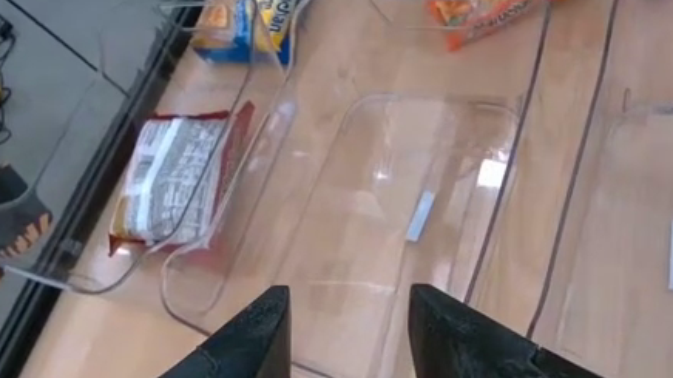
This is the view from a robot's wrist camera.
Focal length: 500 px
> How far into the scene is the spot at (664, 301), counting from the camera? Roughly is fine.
approximately 29 cm
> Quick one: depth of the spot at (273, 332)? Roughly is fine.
approximately 8 cm
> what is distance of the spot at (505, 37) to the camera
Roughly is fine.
approximately 42 cm
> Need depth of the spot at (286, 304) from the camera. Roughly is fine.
approximately 9 cm
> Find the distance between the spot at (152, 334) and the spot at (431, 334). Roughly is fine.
approximately 35 cm
